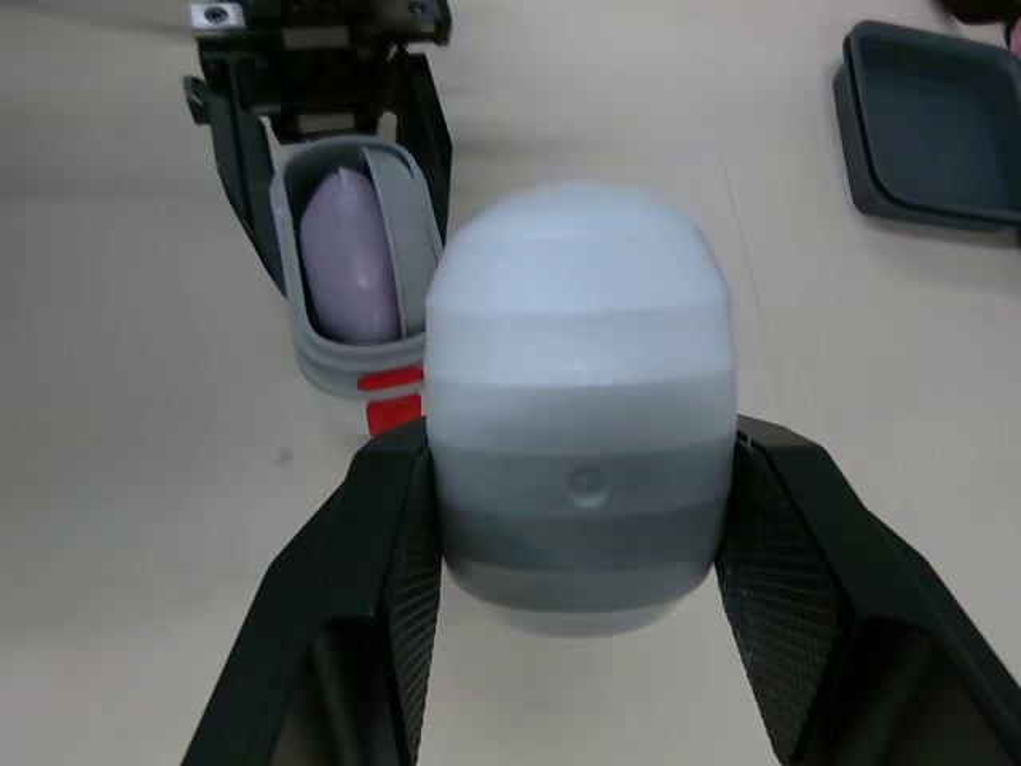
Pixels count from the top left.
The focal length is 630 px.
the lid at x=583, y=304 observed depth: 77 mm
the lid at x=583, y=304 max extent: 58 mm
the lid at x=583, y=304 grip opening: 40 mm
